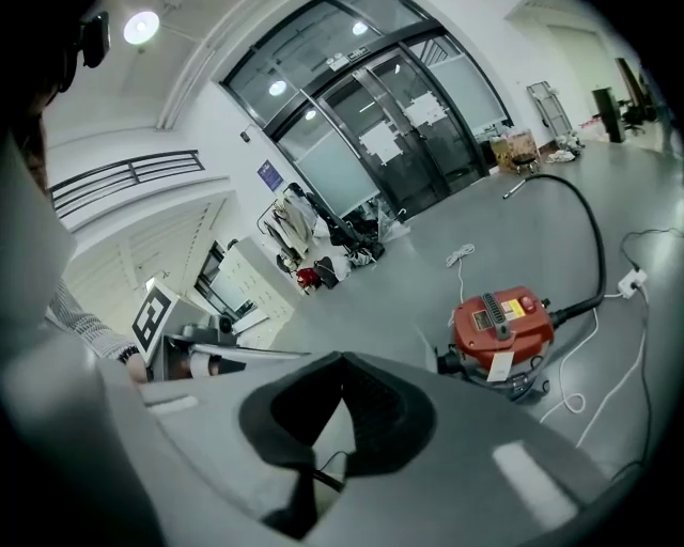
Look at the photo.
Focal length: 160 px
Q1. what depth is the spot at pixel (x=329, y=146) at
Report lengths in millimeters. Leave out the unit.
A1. 2205

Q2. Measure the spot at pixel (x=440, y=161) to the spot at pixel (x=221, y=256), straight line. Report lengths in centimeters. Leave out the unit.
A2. 548.4

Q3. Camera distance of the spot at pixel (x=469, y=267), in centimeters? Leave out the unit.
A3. 100.0

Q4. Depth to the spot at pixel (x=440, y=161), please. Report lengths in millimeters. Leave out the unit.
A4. 1989

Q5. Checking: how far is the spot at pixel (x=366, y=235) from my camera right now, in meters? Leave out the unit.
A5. 2.794

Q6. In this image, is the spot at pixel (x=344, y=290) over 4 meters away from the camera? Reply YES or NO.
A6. NO.

